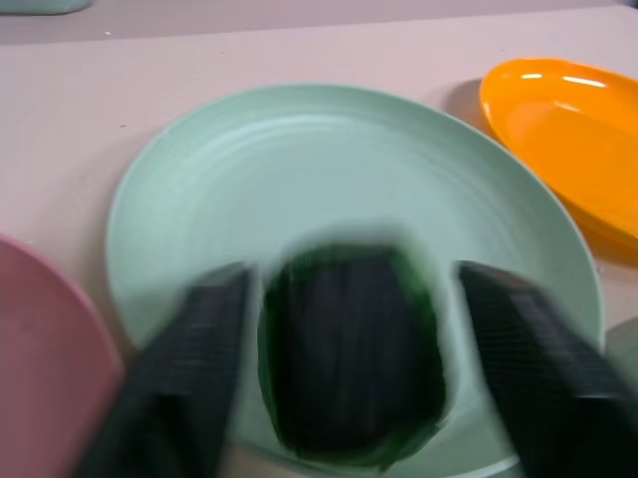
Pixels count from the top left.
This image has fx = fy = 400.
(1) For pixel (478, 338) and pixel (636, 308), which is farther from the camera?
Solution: Pixel (636, 308).
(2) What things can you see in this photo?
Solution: A pale green plate, an orange dish, part of a pink dish, a blurry dark green object and dark gripper fingers
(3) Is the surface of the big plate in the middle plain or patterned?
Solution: Plain, with no pattern
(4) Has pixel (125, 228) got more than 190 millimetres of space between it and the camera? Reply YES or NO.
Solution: NO
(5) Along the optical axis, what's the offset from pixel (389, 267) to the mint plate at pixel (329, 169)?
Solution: 103 millimetres farther.
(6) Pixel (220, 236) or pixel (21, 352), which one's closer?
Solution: The closer one is pixel (21, 352).
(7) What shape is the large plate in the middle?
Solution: It is round, with a shallow raised rim.
